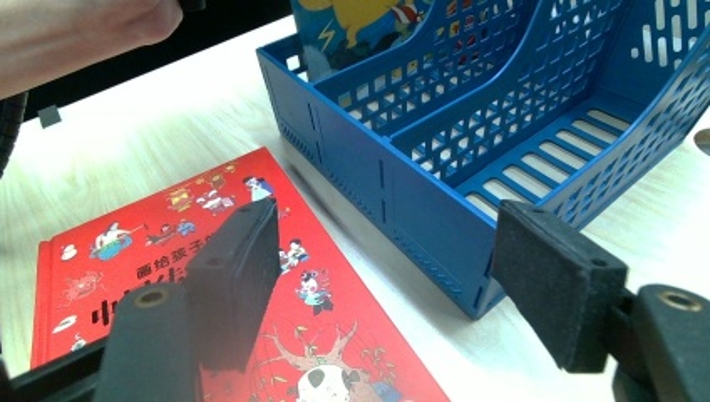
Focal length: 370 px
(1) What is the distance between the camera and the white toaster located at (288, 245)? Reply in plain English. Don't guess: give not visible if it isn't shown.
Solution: not visible
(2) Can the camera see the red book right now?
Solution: Yes.
